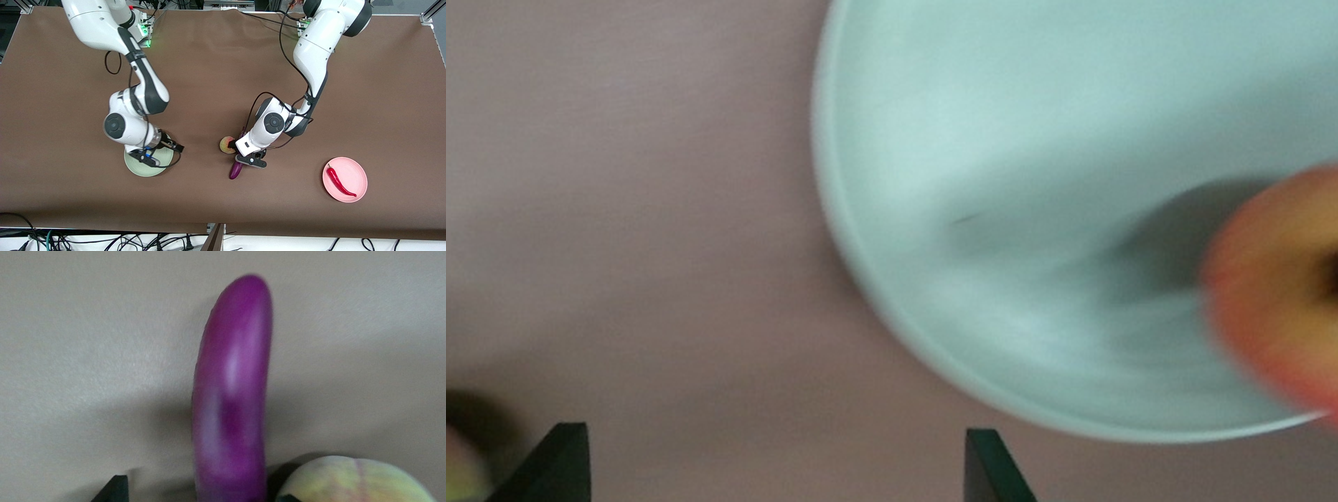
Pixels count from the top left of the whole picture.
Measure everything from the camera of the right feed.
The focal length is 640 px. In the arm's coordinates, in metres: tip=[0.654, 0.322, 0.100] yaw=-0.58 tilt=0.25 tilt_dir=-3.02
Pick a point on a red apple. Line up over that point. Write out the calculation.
Red apple: at (1291, 287)
Going straight down, the gripper lands at: (844, 285)
Gap right in the picture ≈ 0.130 m
Gap up in the picture ≈ 0.033 m
Picture right, in the arm's axes = (cos(yaw), sin(yaw)) = (cos(-0.58), sin(-0.58)) = (0.836, -0.548)
Picture up, in the arm's axes = (-sin(yaw), cos(yaw)) = (0.548, 0.836)
Move = gap right × picture right + gap up × picture up = 0.130 × (0.836, -0.548) + 0.033 × (0.548, 0.836) = (0.127, -0.044) m
Target = tip + move = (0.654, 0.322) + (0.127, -0.044) = (0.781, 0.278) m
Distance to move = √(0.127² + (-0.044)²) = 0.134 m
Lined up before moving (within 0.02 m)? 0.134 ≥ 0.02, so no
